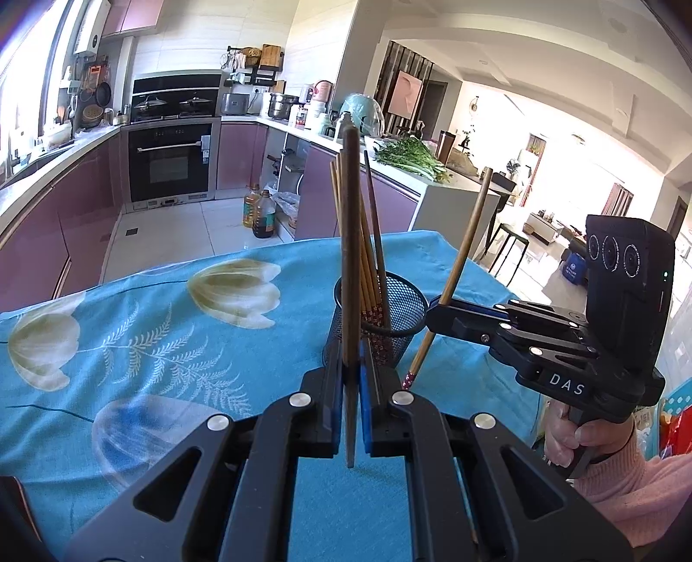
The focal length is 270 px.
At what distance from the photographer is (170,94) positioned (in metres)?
1.533

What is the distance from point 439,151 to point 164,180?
216.4cm

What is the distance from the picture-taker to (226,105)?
1812mm

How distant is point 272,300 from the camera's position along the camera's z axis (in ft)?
1.115

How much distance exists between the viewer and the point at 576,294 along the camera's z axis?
2.752 m

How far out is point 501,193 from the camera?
2013mm

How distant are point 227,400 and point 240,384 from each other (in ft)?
0.075

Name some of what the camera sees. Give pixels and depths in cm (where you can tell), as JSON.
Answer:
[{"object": "table", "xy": [152, 346], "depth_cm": 22.9}, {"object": "mesh holder", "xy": [407, 311]}]

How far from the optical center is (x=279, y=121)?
5.555ft

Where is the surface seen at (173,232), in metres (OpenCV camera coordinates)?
(-1.318, -0.354, 1.665)

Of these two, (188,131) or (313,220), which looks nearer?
(313,220)

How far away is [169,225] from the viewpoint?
1.722 m

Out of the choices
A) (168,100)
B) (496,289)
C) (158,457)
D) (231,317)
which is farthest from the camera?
(168,100)

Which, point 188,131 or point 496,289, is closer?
point 496,289

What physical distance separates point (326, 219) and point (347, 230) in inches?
51.16

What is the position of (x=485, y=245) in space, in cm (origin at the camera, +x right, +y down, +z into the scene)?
(152.4, -37.8, 269.8)

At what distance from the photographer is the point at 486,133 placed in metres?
4.236

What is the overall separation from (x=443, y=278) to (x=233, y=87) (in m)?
2.801
